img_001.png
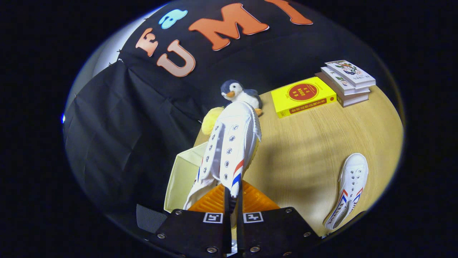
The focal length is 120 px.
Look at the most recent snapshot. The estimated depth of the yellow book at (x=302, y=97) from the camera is 15.5 in.
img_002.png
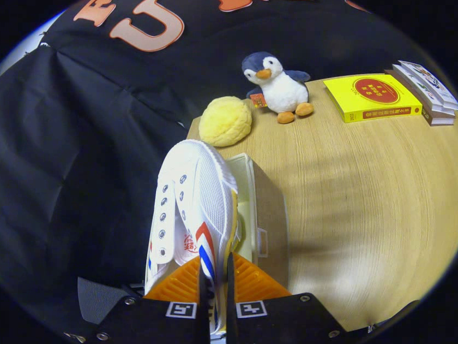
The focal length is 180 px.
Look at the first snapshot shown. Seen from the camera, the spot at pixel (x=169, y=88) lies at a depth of 37.7 in.
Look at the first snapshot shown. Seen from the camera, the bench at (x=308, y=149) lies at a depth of 12.1 in.
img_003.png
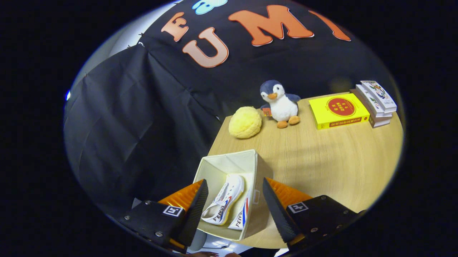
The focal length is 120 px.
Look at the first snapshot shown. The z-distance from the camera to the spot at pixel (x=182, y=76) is 32.0 in.
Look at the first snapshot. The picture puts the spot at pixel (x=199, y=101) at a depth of 41.8 in.
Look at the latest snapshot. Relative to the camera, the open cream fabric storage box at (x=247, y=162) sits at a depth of 14.1 in.
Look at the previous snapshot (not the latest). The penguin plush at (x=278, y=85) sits 16.2 in from the camera.
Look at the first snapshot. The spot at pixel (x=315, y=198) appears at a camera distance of 8.1 in.
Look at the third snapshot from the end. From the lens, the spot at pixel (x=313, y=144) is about 11.9 in away.
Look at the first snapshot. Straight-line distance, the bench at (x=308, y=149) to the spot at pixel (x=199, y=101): 40.4 in.
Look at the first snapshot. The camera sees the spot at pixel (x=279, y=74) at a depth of 24.2 in.
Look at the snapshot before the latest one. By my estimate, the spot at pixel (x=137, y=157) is 39.7 in from the camera.
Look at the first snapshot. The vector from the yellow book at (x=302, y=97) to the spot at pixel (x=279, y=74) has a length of 13.5 in.
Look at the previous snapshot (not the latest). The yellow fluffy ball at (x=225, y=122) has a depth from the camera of 19.0 in.
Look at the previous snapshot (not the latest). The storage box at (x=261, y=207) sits 9.0 in from the camera.
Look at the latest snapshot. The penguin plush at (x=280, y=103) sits 18.7 in from the camera.
